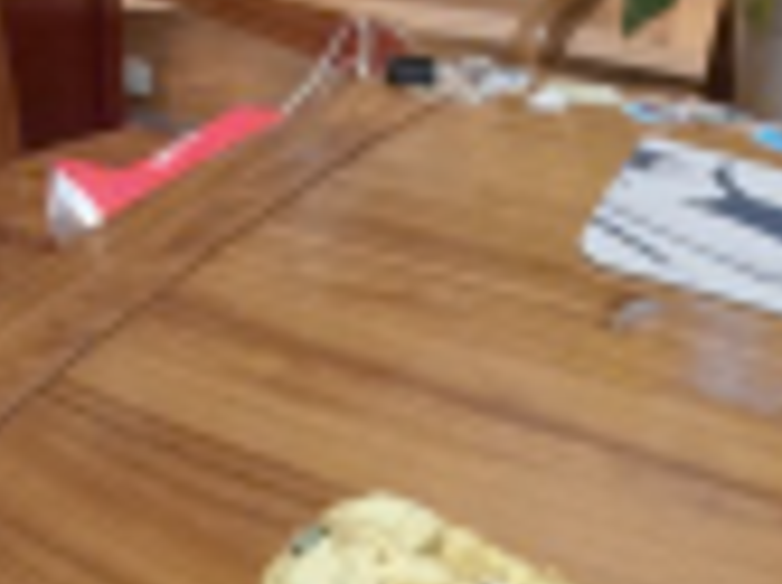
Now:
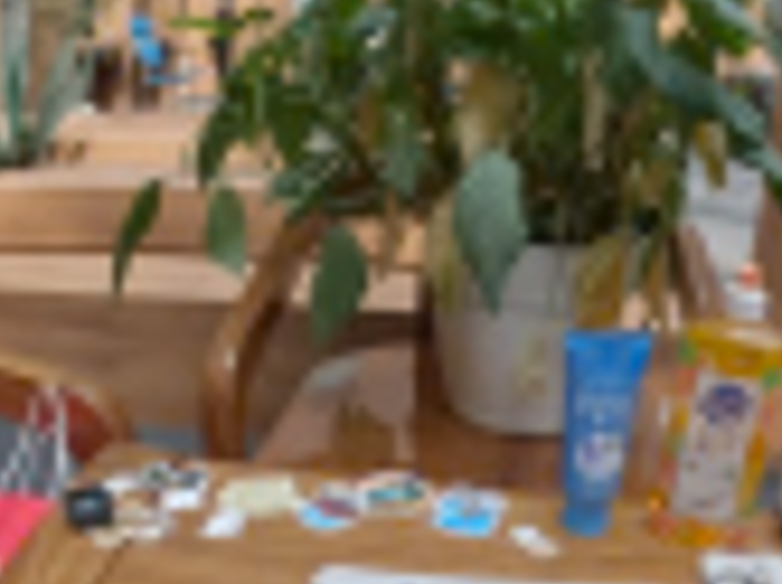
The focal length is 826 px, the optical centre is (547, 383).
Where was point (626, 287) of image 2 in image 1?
out of view
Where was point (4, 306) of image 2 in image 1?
hidden
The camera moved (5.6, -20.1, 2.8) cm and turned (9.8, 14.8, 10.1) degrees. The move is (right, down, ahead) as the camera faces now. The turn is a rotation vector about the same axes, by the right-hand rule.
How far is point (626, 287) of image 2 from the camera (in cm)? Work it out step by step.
In image 1: out of view, so can't triangulate
Estimated depth ≈ 104.2 cm
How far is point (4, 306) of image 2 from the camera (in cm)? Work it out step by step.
In image 1: hidden, so can't triangulate
Estimated depth ≈ 162.1 cm
